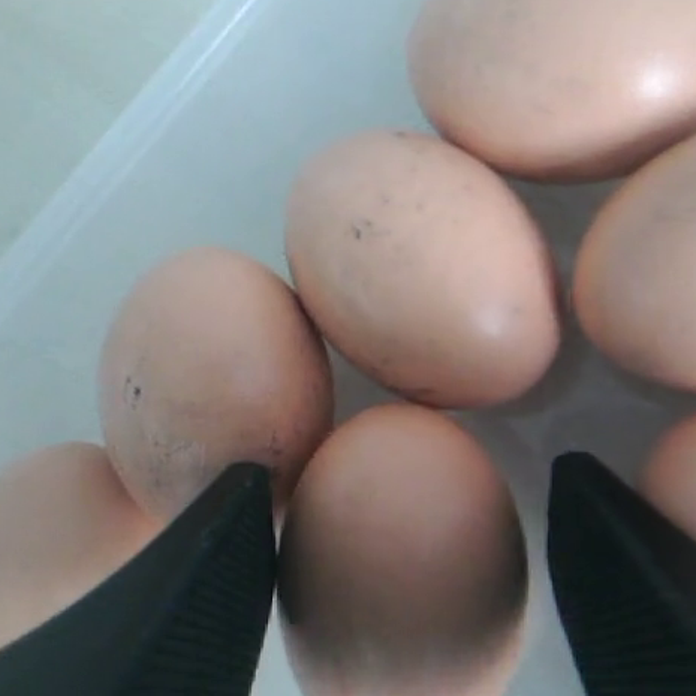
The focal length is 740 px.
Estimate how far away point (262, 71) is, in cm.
18.8
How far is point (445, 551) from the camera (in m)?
0.101
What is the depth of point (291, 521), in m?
0.114
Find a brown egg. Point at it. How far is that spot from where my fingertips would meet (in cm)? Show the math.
Where the fingertips would meet: pixel (410, 515), depth: about 12.0 cm
Brown egg: pixel (214, 365), depth: about 12.4 cm
Forward = object depth - fingertip depth = 12.4 - 12.0 = 0.4 cm
Right of the fingertips: about -3.3 cm
Down from the fingertips: about -2.4 cm
Straight-line distance = sqrt(forward^2 + right^2 + down^2) = sqrt(0.4^2 + (-3.3)^2 + (-2.4)^2) = 4.1 cm
